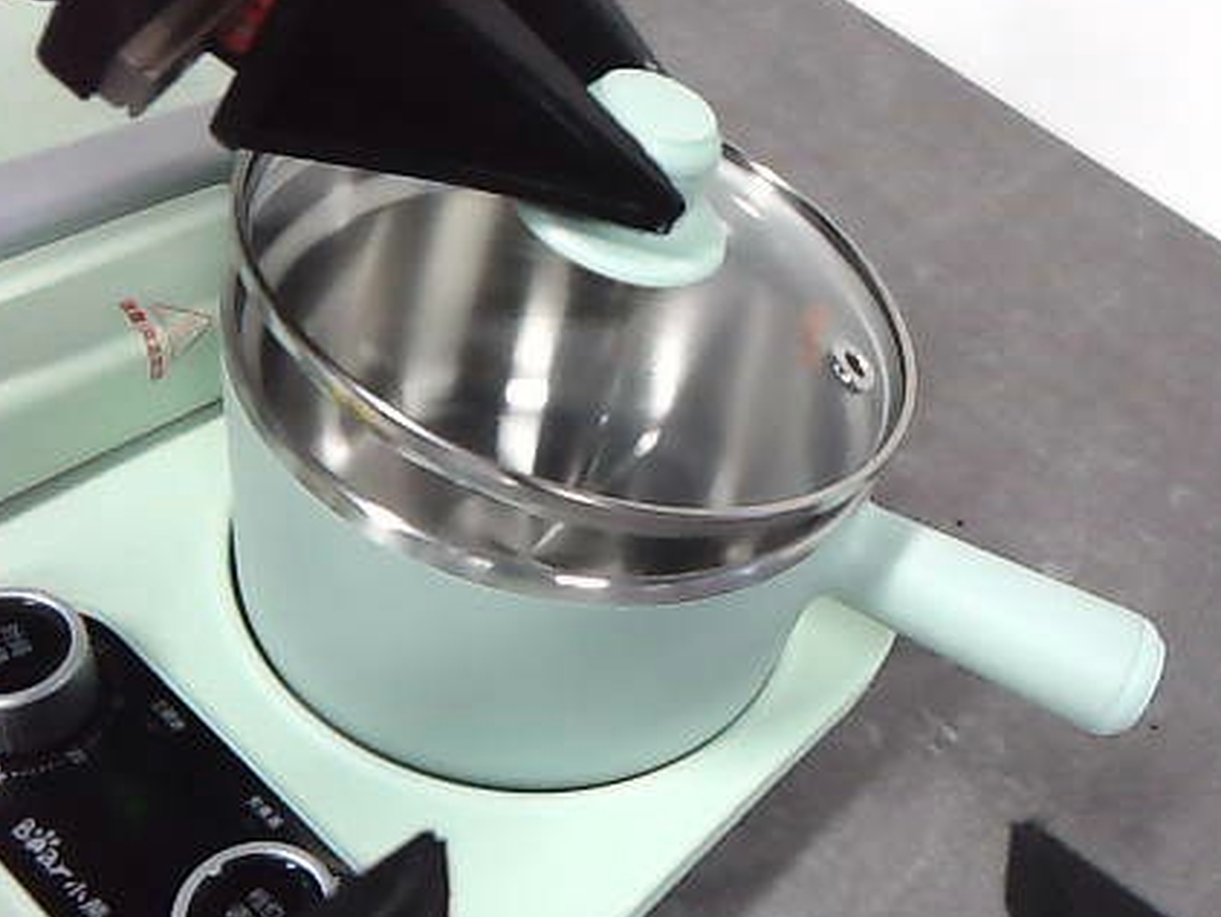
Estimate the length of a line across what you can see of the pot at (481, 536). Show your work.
Real size ≈ 16.0 cm
Edge pixels: (643, 74), (711, 735)
Size in the image = √((711 - 643)² + (735 - 74)²) = 664 px
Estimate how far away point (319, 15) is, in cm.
22.8
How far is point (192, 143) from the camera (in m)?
0.332
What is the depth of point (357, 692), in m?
0.302
